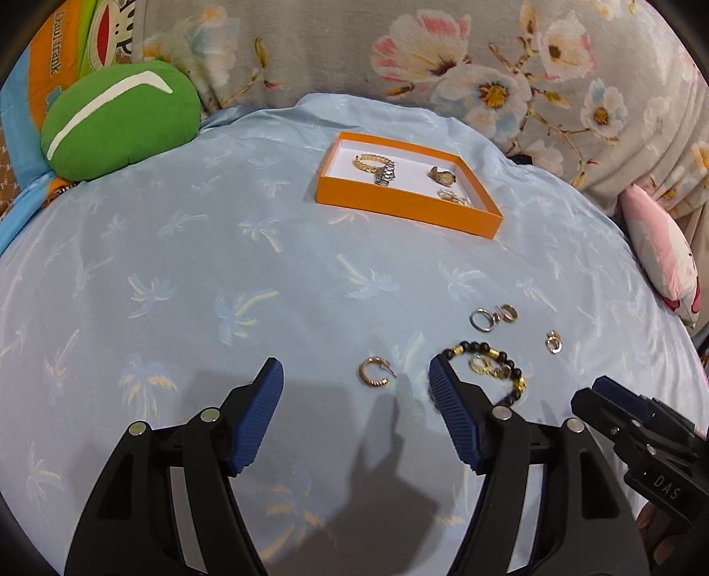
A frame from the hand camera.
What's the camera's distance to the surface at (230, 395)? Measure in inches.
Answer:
3.3 inches
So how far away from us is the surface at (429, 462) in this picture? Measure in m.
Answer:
0.113 meters
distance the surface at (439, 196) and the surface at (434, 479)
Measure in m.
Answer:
0.328 meters
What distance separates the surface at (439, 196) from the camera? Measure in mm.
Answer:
339 millimeters
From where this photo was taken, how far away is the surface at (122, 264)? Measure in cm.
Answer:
16.6 centimeters
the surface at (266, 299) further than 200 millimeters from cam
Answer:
No
